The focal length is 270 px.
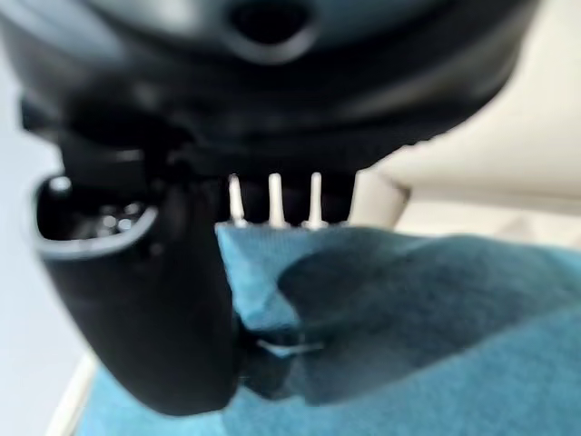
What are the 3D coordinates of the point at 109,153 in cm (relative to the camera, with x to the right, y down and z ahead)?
(-3.6, -1.5, 5.5)

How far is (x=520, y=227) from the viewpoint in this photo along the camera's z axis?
35.6cm

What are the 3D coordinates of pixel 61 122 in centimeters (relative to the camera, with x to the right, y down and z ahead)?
(-4.3, -2.0, 5.2)

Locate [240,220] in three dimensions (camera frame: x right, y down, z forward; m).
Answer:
(-0.026, -0.004, 0.142)

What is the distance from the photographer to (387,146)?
0.065m

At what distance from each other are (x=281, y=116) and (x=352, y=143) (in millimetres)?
18

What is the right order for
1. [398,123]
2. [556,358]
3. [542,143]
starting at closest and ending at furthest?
[398,123]
[556,358]
[542,143]

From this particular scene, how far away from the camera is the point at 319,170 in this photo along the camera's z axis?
71 millimetres

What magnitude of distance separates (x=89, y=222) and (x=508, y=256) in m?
0.143

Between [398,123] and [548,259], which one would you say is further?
[548,259]

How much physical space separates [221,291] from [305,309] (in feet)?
0.139

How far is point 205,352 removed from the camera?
7.6 cm

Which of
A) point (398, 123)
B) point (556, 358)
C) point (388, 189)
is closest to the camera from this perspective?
point (398, 123)

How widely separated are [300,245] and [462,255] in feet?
0.215

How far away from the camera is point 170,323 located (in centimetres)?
6.6

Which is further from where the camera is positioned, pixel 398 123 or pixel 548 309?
pixel 548 309

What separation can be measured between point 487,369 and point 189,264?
0.101 metres

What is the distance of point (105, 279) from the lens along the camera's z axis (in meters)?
0.056

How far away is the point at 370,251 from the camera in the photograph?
11.5 centimetres

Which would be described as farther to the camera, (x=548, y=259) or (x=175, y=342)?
(x=548, y=259)

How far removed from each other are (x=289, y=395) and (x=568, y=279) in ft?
0.382

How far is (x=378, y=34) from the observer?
0.043 meters

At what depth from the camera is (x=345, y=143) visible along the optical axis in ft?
0.197
